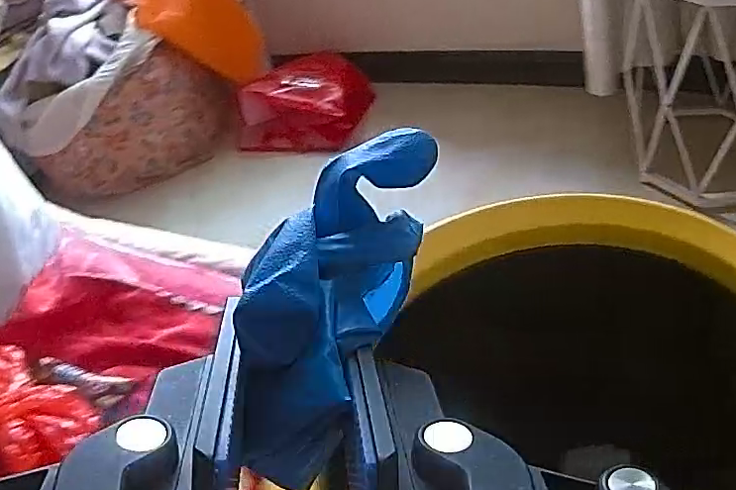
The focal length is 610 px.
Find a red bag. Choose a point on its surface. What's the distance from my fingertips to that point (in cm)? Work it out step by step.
Where the fingertips would meet: at (299, 336), depth ≈ 12.9 cm
Red bag: at (303, 104), depth ≈ 154.0 cm
Forward = object depth − fingertip depth = 154.0 − 12.9 = 141.1 cm
Right of the fingertips ≈ 2.3 cm
Down from the fingertips ≈ -20.0 cm
Total distance = √(forward² + right² + down²) = √(141.1² + 2.3² + (-20.0)²) = 142.5 cm
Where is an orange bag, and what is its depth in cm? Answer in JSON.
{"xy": [199, 15], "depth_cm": 154.8}
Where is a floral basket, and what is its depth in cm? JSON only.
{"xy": [140, 124], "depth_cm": 153.8}
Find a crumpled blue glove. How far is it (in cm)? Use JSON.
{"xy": [318, 302], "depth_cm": 10.3}
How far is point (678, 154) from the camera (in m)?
1.033
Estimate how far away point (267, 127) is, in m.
1.605
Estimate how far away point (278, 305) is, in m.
0.101
